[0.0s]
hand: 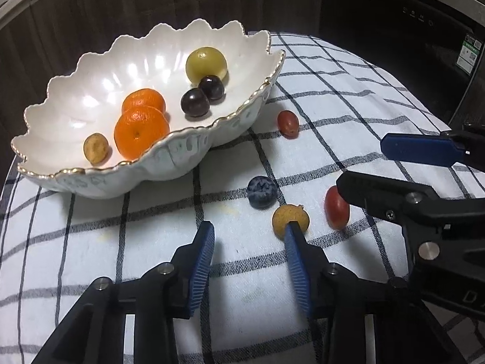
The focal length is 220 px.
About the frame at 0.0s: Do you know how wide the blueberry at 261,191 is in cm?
2.1
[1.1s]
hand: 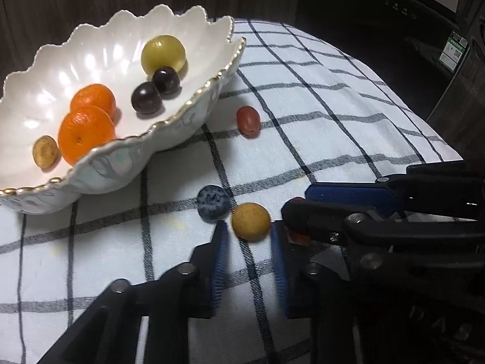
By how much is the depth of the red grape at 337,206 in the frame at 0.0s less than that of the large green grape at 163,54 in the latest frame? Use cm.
4.2
